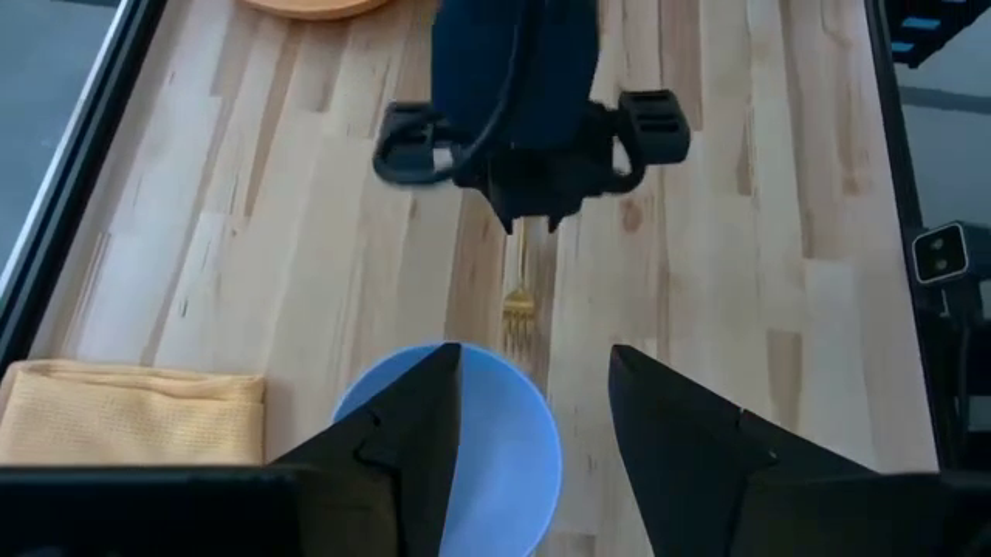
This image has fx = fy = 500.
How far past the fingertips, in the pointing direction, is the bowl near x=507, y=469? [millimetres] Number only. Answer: 206
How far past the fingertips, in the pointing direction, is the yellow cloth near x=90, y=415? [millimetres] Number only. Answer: 205
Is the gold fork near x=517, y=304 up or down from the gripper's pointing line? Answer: down
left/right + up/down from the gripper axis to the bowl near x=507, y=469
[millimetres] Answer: 5 to the left, then 201 down
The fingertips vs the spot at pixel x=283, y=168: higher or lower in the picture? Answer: lower
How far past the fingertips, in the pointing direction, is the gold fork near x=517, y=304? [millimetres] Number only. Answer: 295
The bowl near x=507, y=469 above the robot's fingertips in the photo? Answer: no
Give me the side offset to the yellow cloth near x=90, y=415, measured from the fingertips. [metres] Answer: 0.305 to the left
